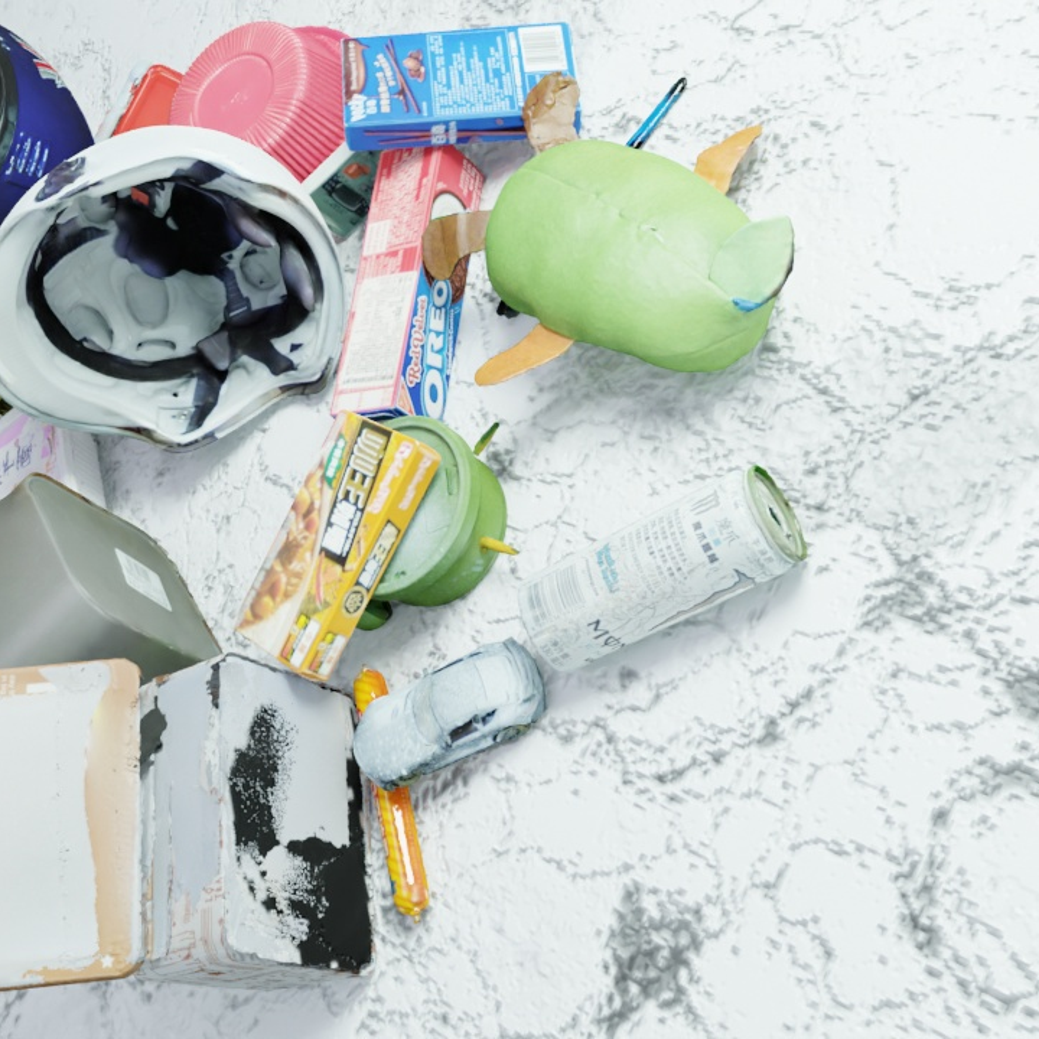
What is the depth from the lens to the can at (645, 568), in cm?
70.0
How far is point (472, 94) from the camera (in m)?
0.877
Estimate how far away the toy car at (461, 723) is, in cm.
76.2
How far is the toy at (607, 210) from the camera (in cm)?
77.6
